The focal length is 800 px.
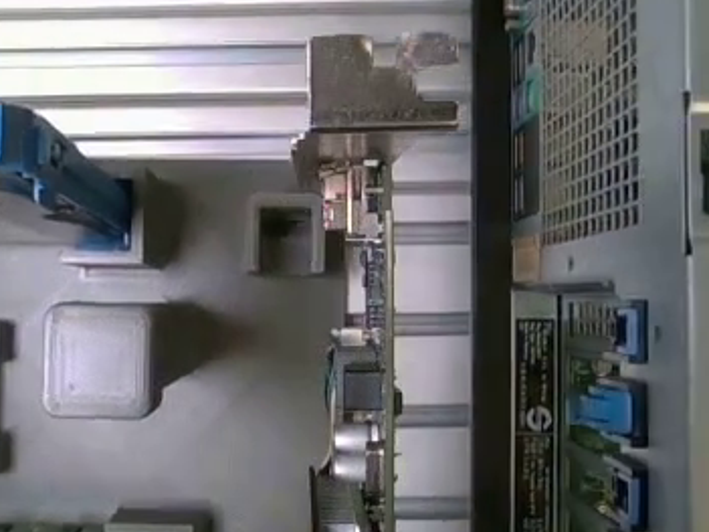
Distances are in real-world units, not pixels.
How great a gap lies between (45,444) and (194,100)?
0.533 ft

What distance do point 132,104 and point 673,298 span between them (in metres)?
0.247

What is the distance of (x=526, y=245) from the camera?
31.0cm

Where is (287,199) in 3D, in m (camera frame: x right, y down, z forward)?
(-0.026, -0.025, 0.302)

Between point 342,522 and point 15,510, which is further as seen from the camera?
point 15,510

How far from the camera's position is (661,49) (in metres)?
0.194

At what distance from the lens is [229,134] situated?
1.142 ft

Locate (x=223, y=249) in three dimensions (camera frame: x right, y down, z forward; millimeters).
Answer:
(-57, -7, 338)

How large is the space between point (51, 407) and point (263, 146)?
0.181 metres

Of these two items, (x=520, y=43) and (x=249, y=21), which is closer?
(x=520, y=43)

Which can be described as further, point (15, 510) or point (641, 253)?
point (15, 510)

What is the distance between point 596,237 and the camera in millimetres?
237

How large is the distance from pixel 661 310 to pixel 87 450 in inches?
9.44

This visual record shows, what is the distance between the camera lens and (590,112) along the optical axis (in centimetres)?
24.3

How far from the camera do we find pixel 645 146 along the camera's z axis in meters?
0.204

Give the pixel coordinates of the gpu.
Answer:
[362,365]

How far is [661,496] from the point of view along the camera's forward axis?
190 mm

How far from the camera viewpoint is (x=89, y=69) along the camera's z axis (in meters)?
0.345
